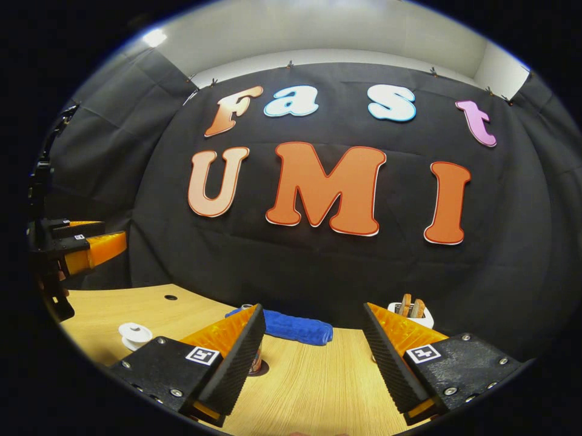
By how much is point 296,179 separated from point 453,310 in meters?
0.767

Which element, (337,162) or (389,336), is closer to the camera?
(389,336)

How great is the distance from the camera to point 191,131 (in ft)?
2.750

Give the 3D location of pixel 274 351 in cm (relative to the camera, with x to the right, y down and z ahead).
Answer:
(-5.8, 41.6, 41.7)

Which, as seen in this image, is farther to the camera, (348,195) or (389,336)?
(348,195)

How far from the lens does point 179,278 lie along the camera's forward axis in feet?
2.409

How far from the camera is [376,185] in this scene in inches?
21.69

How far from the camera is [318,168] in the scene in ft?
2.007

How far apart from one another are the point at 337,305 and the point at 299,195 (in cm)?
43.4

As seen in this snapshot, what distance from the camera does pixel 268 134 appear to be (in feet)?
2.308

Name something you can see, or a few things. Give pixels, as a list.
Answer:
- water bottle (253, 357)
- lidded teacup (135, 335)

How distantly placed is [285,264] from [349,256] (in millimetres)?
209

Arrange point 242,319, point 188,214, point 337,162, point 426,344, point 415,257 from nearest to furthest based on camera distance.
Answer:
point 426,344 → point 242,319 → point 415,257 → point 337,162 → point 188,214

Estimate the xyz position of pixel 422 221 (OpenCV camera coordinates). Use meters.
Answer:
(0.397, 0.009, 0.494)

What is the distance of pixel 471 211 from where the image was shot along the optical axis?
0.435m

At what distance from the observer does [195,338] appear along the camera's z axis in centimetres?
8.3

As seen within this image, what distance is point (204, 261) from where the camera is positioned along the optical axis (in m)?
0.707

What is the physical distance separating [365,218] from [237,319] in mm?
509
